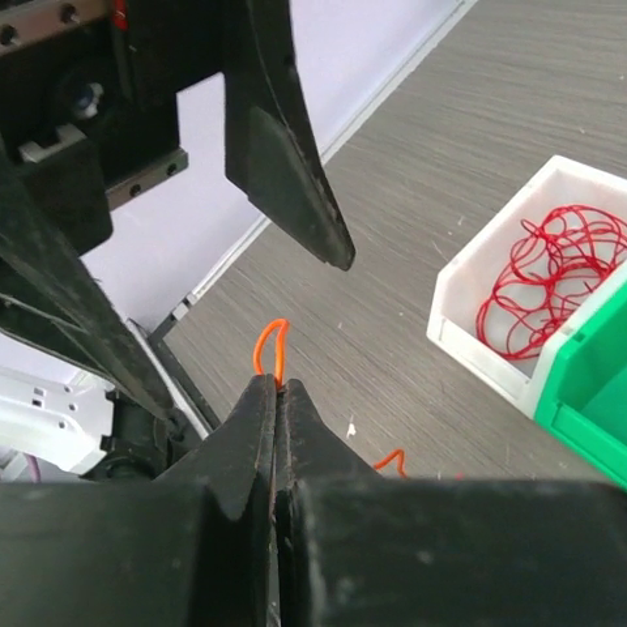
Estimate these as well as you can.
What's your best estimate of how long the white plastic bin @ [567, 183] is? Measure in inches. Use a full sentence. The span of the white plastic bin @ [567, 183] along its longest direction is 7.3 inches.
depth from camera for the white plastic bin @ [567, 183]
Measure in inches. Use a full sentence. In camera coordinates, the white plastic bin @ [567, 183] has a depth of 18.1 inches.
